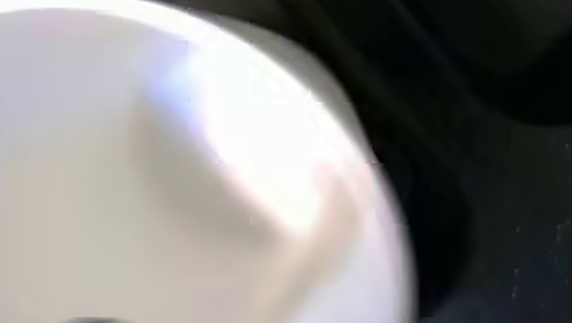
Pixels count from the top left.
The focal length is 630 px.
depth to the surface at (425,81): 153 mm
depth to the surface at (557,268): 159 mm
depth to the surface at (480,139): 155 mm
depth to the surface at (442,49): 151 mm
